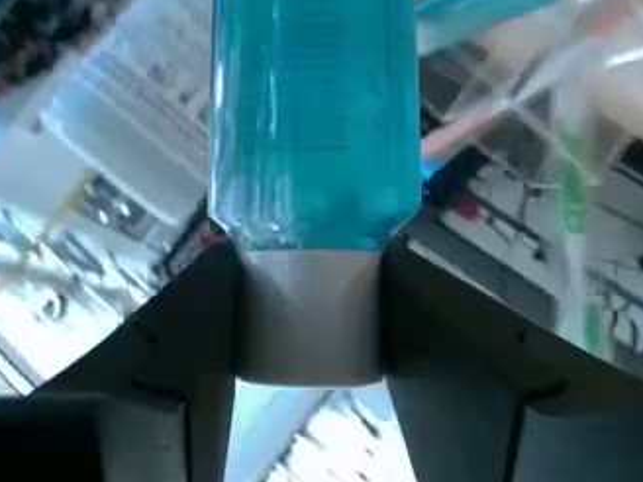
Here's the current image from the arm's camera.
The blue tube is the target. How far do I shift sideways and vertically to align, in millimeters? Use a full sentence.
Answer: In the wrist camera view, aligning the jaws with the blue tube takes a move of 0mm to the right and 37mm up.
